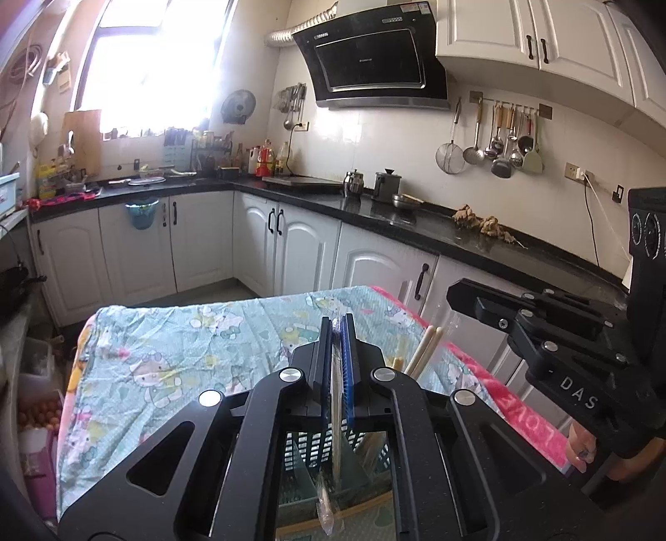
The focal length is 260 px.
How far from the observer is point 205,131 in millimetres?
1553

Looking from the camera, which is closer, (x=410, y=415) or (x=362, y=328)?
(x=410, y=415)

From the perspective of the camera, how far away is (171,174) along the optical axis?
1.396 metres

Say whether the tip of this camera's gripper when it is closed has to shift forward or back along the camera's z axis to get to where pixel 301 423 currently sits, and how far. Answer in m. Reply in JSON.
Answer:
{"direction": "back", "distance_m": 0.064}

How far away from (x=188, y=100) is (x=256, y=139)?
27.09 inches

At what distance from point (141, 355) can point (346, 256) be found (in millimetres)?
776

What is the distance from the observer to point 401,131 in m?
1.252

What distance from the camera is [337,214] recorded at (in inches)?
37.37

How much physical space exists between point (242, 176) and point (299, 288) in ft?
3.098

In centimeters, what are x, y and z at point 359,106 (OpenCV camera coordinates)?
(16.8, -97.8, 135.9)

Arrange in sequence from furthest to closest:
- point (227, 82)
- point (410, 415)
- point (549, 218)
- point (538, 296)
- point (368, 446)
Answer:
point (227, 82), point (549, 218), point (368, 446), point (538, 296), point (410, 415)

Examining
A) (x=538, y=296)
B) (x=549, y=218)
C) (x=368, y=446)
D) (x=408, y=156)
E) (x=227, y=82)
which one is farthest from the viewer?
(x=227, y=82)

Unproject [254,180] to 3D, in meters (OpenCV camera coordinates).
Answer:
(-0.484, -0.530, 1.492)

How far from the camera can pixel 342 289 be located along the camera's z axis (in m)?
0.718

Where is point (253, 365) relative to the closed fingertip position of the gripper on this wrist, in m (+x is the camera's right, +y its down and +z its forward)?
(-0.139, 0.140, 0.280)

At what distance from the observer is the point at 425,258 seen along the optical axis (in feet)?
2.527

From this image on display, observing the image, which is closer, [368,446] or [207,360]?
[368,446]

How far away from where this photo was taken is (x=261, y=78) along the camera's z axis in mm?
1697

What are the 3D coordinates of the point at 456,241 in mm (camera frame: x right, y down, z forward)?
(387, -74, 732)

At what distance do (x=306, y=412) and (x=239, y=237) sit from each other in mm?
1553

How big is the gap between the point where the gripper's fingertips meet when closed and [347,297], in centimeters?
55.4

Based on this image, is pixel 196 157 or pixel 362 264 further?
pixel 196 157

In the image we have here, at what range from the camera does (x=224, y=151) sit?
169.2 centimetres

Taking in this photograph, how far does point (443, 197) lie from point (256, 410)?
1335 millimetres

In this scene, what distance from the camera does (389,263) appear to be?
865 millimetres

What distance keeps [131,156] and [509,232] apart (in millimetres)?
2298

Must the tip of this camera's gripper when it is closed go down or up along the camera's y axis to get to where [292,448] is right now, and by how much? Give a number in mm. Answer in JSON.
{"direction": "down", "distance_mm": 150}
